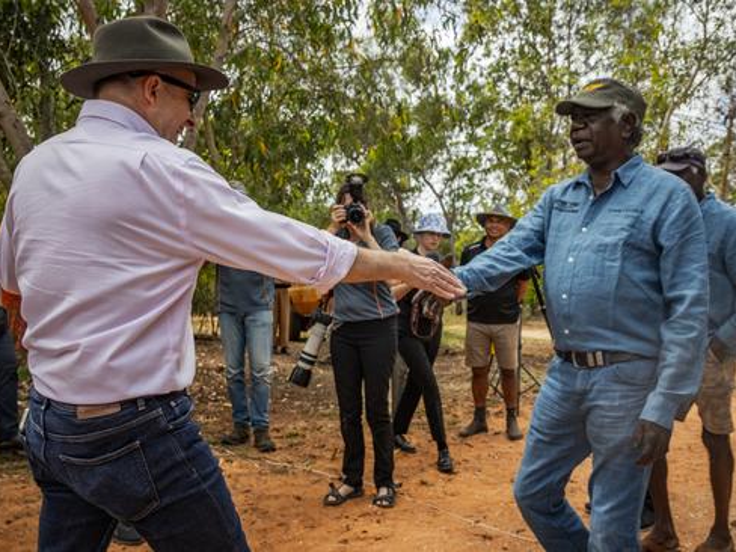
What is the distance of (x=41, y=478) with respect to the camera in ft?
6.97

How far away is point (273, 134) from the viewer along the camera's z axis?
897 centimetres

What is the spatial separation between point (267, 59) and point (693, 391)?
6868 millimetres

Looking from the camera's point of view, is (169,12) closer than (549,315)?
No

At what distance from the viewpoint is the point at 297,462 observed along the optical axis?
6.04 meters

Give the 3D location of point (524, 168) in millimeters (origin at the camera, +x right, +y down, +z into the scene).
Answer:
(3486, -2408, 16237)

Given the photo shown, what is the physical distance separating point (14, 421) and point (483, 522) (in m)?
3.72

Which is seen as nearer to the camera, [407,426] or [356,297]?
[356,297]

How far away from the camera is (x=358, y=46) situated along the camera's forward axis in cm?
850

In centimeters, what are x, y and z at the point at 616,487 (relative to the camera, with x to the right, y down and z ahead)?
(93, 80, 272)

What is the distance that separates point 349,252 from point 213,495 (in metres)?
0.77

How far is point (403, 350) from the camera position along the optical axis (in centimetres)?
594

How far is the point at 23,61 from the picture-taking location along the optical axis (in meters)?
8.30

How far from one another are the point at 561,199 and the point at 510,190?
45.9 feet

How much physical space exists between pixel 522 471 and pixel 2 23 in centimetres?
776

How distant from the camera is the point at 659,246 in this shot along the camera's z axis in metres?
2.73

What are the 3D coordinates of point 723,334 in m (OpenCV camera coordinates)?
(1.91, 0.31, 3.89)

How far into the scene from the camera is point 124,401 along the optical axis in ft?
6.25

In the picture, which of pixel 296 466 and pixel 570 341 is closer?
pixel 570 341

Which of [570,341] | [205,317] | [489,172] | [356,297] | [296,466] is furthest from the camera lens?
[489,172]

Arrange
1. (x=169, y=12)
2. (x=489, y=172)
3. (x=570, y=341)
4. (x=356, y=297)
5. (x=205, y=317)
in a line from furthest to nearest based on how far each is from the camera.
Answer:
(x=489, y=172), (x=205, y=317), (x=169, y=12), (x=356, y=297), (x=570, y=341)

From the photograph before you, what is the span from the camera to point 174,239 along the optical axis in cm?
191

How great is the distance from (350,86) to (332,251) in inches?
283
